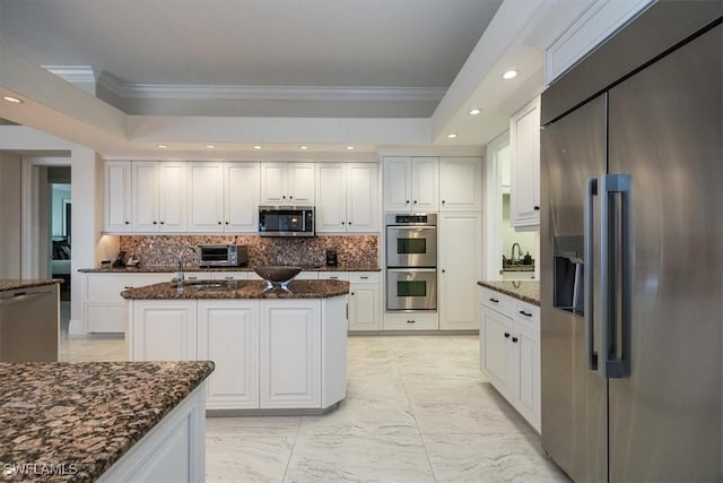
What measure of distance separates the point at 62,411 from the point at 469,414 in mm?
2410

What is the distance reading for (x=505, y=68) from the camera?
2.37m

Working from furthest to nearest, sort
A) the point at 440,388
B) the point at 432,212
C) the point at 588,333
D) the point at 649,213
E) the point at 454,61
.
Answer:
the point at 432,212, the point at 454,61, the point at 440,388, the point at 588,333, the point at 649,213

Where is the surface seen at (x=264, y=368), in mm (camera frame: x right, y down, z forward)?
(-657, 860, 2461)

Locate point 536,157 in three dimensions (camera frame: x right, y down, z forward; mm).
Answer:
(1215, -582, 2520)

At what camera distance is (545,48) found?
1935mm

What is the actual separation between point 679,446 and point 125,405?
1531mm

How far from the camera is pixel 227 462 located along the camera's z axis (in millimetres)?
2006

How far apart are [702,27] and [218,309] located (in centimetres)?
262

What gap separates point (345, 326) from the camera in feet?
8.75

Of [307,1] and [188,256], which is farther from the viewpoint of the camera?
[188,256]

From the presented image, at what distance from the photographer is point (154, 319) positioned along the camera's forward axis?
2432 mm

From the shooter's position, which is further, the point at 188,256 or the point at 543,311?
the point at 188,256

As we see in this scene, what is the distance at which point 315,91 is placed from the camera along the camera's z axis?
4.55 metres

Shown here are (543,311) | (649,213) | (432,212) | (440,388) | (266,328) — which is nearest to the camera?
(649,213)

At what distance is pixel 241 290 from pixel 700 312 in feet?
7.85

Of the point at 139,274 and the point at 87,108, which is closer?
the point at 87,108

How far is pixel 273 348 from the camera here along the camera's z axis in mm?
2455

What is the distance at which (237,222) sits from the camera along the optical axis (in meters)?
4.84

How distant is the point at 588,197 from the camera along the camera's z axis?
141 cm

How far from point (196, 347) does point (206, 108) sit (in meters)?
3.32

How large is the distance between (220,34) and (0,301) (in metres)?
2.78

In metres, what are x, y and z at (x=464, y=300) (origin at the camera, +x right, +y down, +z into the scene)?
(1.32, 0.75, 4.62)
